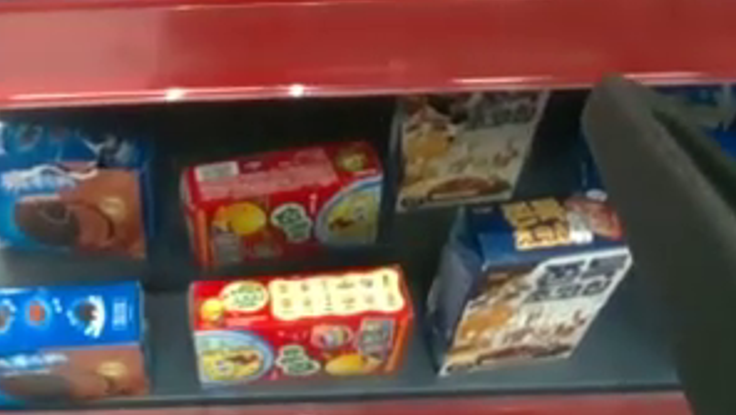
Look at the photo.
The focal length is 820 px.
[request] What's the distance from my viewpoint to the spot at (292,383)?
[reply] roughly 25.8 inches
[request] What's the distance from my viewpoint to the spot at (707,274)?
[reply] roughly 4.1 inches
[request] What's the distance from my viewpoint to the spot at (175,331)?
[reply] roughly 26.0 inches
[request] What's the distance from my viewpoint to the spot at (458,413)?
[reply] roughly 26.7 inches
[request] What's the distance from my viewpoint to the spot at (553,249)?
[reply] roughly 22.5 inches
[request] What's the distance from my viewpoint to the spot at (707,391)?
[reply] roughly 4.2 inches
